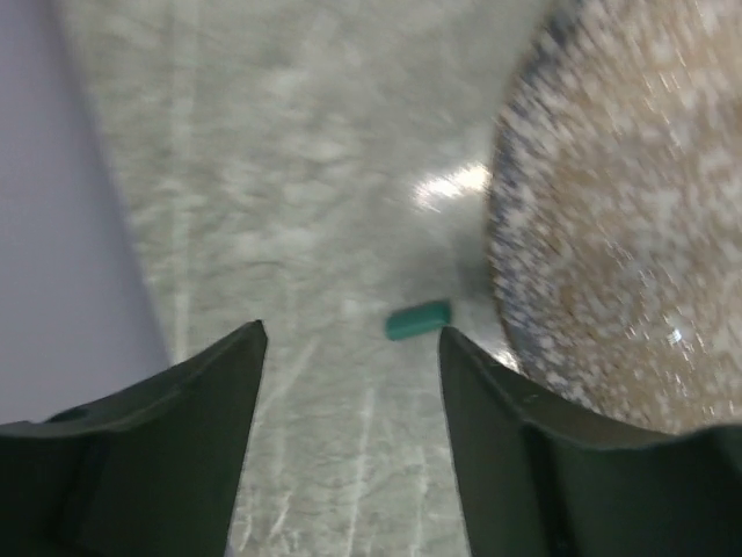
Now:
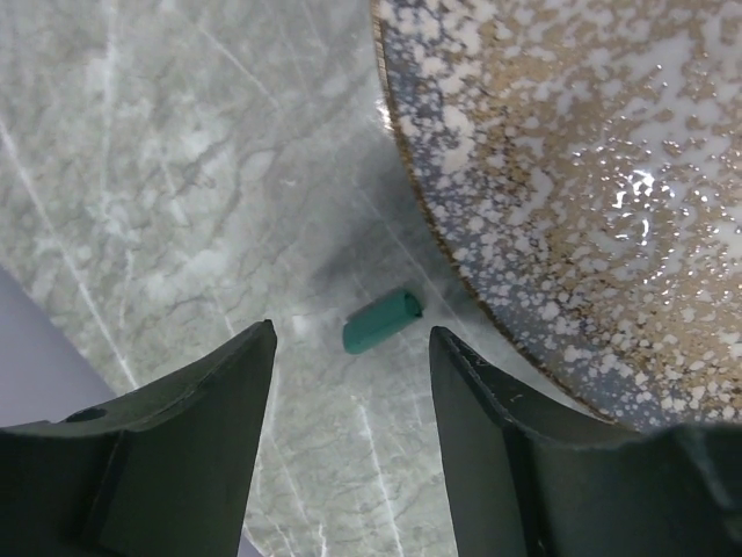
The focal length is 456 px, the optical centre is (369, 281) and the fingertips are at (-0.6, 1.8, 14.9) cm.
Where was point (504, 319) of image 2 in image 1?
[515, 337]
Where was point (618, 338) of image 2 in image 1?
[587, 377]
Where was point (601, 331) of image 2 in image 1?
[577, 368]
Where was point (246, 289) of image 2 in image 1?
[319, 267]
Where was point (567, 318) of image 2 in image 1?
[557, 351]
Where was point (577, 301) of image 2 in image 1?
[568, 341]
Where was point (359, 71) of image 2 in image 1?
[471, 140]
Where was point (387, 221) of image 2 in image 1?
[450, 249]
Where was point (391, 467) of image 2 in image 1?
[375, 449]
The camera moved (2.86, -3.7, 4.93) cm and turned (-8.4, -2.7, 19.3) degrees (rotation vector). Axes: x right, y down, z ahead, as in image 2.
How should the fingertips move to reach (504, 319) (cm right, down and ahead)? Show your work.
Same point in image 1: (515, 337)
Lens distortion: small
Corrected for the turn = (515, 337) rotated by (8.4, 2.7, -19.3) degrees = (538, 216)
Parallax in y = 216 − 319 = -103 px
Pixels from centre = 216 − 281 = -65 px
Depth = (focal length × move down − pixels from centre × move ahead) / parallax = (456 × (-3.7) − (-65) × 4.93) / (-103) = (-1687.2 − (-320.45)) / (-103) = -1366.75 / (-103) = 13.3 cm
Right of the camera = (x − centre x) × depth / focal length = (504 − 369) × 13.3 / 456 = 3.9 cm
Down from the camera = (y − centre y) × depth / focal length = (319 − 281) × 13.3 / 456 = 1.1 cm
From the fingertips = (right, down, depth) − fingertips = (3.9, 1.1, 13.3) − (-0.6, 1.8, 14.9) = (4.5, -0.7, -1.6) cm
Between the fingers? maybe
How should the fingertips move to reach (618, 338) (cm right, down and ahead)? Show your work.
Same point in image 1: (587, 377)
Lens distortion: small
Corrected for the turn = (587, 377) rotated by (8.4, 2.7, -19.3) degrees = (621, 230)
Parallax in y = 230 − 338 = -108 px
Pixels from centre = 230 − 281 = -51 px
Depth = (focal length × move down − pixels from centre × move ahead) / parallax = (456 × (-3.7) − (-51) × 4.93) / (-108) = (-1687.2 − (-251.43)) / (-108) = -1435.77 / (-108) = 13.3 cm
Right of the camera = (x − centre x) × depth / focal length = (618 − 369) × 13.3 / 456 = 7.3 cm
Down from the camera = (y − centre y) × depth / focal length = (338 − 281) × 13.3 / 456 = 1.7 cm
From the fingertips = (right, down, depth) − fingertips = (7.3, 1.7, 13.3) − (-0.6, 1.8, 14.9) = (7.9, -0.1, -1.6) cm
Between the fingers? no
